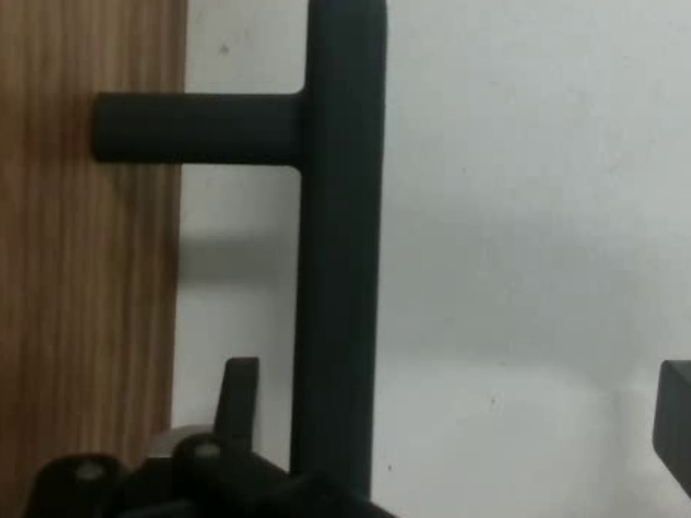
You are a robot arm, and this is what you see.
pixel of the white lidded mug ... not found
